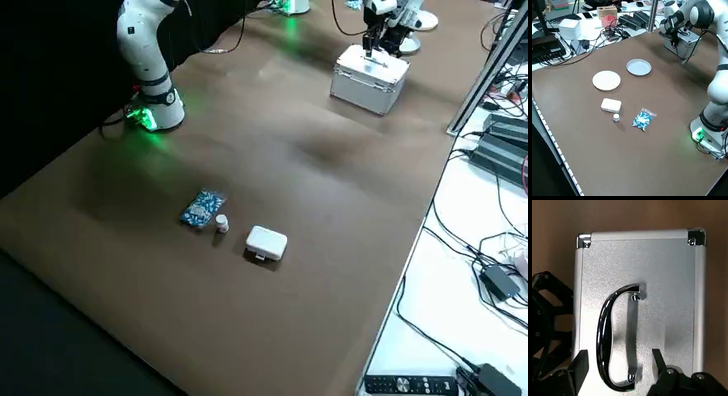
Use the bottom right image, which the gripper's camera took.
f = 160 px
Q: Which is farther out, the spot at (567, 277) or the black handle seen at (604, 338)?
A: The spot at (567, 277).
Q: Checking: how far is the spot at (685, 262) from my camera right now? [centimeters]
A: Around 17.5 cm.
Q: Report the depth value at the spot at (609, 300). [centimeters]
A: Around 17.3 cm.
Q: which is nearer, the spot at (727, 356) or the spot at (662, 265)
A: The spot at (662, 265).
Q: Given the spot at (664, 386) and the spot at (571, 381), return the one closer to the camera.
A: The spot at (664, 386).
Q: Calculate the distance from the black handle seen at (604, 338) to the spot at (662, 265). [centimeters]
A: Around 10.1 cm.
